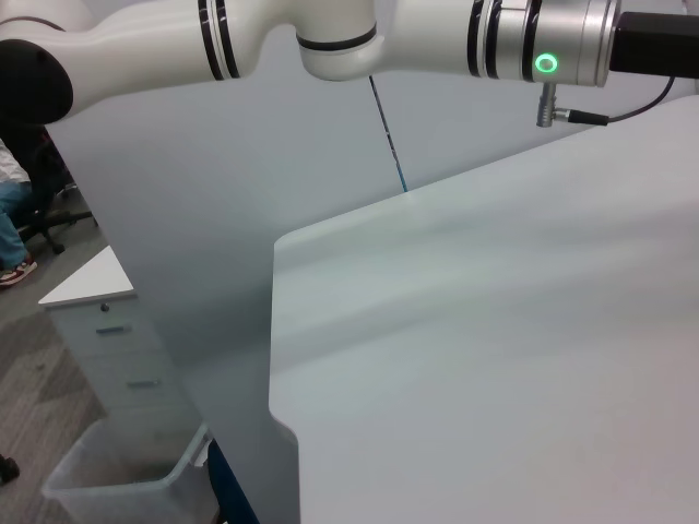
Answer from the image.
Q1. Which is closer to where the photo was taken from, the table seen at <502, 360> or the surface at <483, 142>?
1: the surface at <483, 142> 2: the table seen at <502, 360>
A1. 2

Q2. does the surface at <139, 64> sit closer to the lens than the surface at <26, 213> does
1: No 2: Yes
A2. 2

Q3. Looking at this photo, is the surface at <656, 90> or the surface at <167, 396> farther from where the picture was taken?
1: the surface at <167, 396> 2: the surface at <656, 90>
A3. 1

